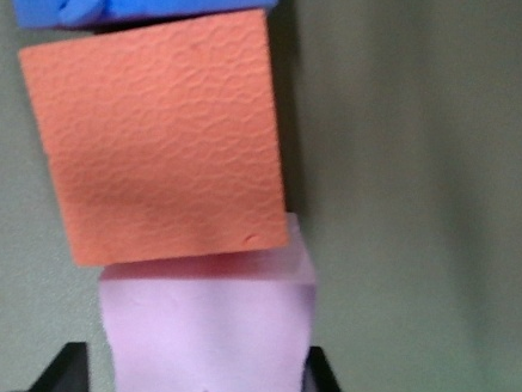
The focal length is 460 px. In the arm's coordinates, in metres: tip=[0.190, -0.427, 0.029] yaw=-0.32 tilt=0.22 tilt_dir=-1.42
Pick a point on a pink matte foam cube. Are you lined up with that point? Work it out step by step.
Pink matte foam cube: at (205, 356)
Where the gripper would land: (194, 378)
Gap right in the picture ≈ 0.003 m
Gap up in the picture ≈ 0.025 m
Picture right, in the arm's axes = (cos(yaw), sin(yaw)) = (cos(-0.32), sin(-0.32)) = (0.949, -0.315)
Picture up, in the arm's axes = (-sin(yaw), cos(yaw)) = (0.315, 0.949)
Move = gap right * picture right + gap up * picture up = 0.003 * (0.949, -0.315) + 0.025 * (0.315, 0.949) = (0.011, 0.023) m
Target = tip + move = (0.190, -0.427) + (0.011, 0.023) = (0.201, -0.404) m
Length of the move = sqrt(0.011^2 + 0.023^2) = 0.025 m
Lined up (within 0.02 m)? 0.025 >= 0.02, so no
